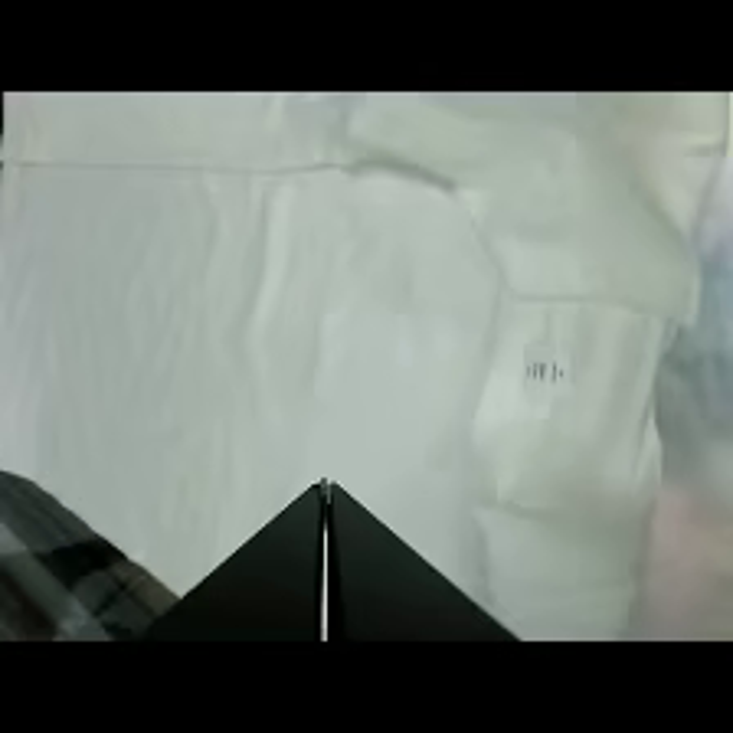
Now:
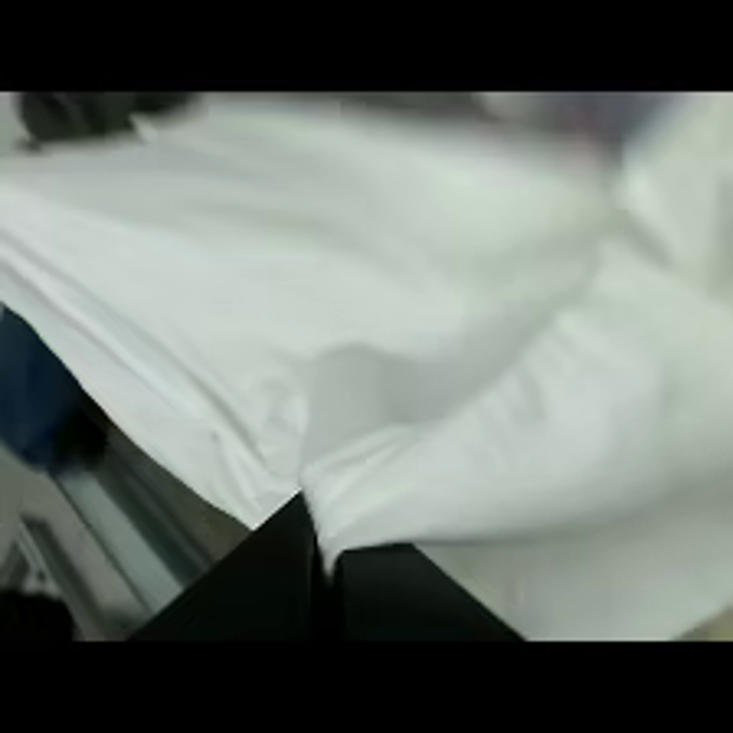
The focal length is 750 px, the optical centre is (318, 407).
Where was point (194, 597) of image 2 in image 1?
on the gripper
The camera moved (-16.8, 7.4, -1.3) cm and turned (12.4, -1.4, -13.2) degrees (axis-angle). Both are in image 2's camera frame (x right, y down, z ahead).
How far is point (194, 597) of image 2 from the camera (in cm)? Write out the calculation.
Same point in image 1: it moves with the camera, so can't triangulate
Depth ≈ 15.3 cm
